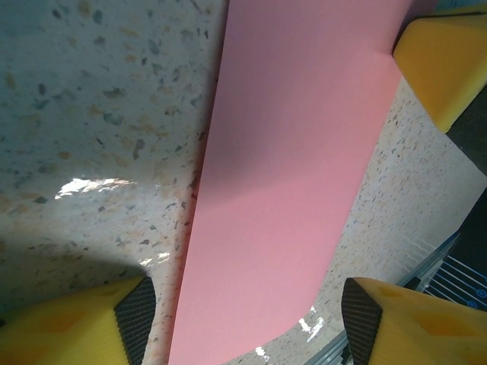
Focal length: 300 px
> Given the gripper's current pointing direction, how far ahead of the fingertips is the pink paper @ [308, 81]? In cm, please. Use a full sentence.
Projected onto the approach axis, the distance from the fingertips to the pink paper comes to 3.3cm.
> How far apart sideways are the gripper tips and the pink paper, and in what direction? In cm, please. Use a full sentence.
The side-to-side move that centers the gripper on the pink paper is 1.9cm right.
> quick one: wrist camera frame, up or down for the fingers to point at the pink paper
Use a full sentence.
In this camera frame, the fingers aim at the pink paper once they move up.
